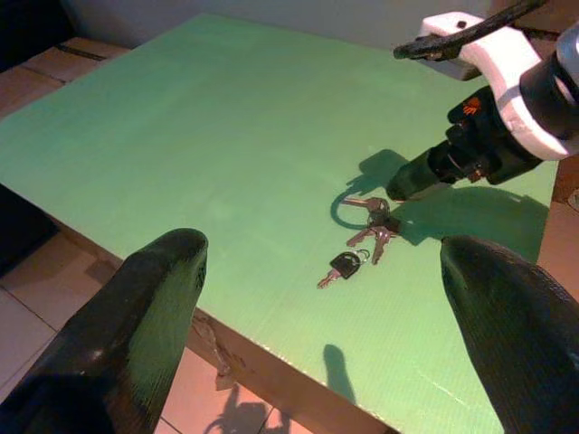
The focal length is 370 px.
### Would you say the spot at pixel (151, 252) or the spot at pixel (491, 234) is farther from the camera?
the spot at pixel (491, 234)

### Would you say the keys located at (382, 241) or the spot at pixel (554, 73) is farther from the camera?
the keys located at (382, 241)

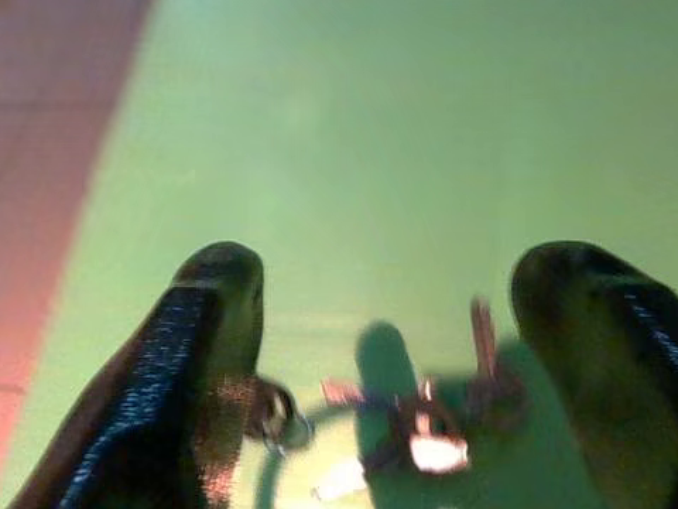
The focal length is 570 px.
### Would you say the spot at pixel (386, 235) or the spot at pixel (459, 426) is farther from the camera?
the spot at pixel (386, 235)

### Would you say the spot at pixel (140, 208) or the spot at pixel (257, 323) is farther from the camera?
the spot at pixel (140, 208)

